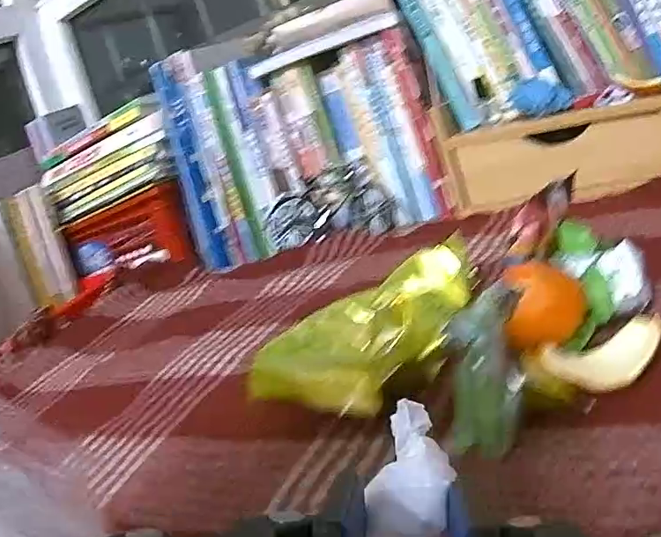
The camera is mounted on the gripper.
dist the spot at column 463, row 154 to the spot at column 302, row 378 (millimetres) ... 417
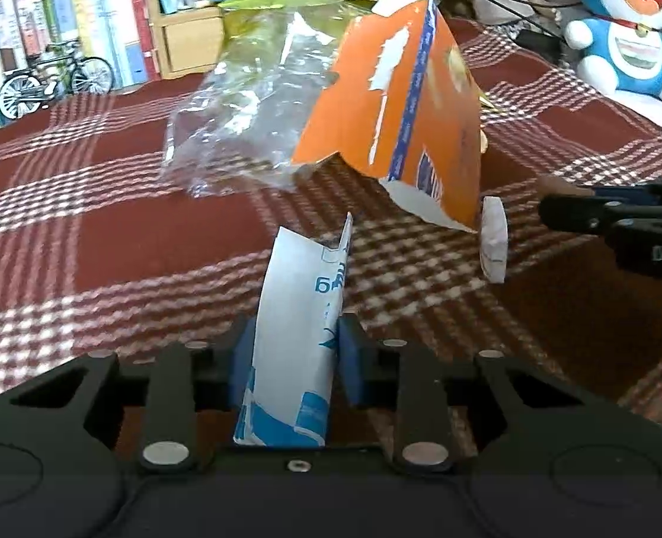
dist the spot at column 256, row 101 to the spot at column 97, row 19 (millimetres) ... 449
